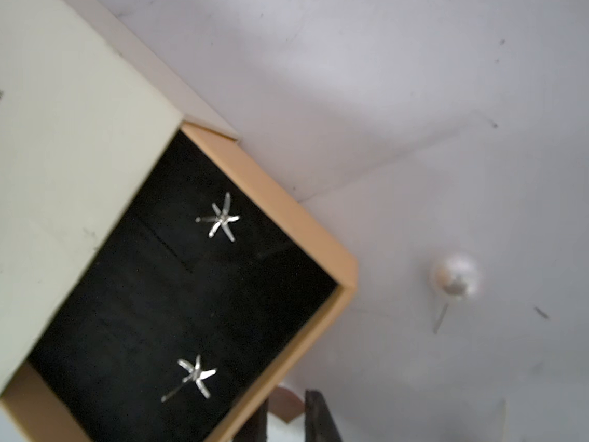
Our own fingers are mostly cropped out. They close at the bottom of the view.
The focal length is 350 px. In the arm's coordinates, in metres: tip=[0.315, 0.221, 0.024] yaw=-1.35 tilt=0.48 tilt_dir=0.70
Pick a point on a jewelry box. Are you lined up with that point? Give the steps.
Jewelry box: at (22, 146)
Where the gripper would land: (293, 402)
Offset right in the image: about -0.059 m
Offset up in the image: about 0.067 m
Image right, in the arm's axes = (cos(yaw), sin(yaw)) = (cos(-1.35), sin(-1.35)) = (0.219, -0.976)
Image up, in the arm's axes = (-sin(yaw), cos(yaw)) = (0.976, 0.219)
Move = offset right * image right + offset up * image up = -0.059 * (0.219, -0.976) + 0.067 * (0.976, 0.219) = (0.052, 0.072) m
Target = tip + move = (0.315, 0.221) + (0.052, 0.072) = (0.367, 0.293) m
Distance to move = sqrt(0.052^2 + 0.072^2) = 0.089 m
Lined up (within 0.02 m)? 0.089 >= 0.02, so no
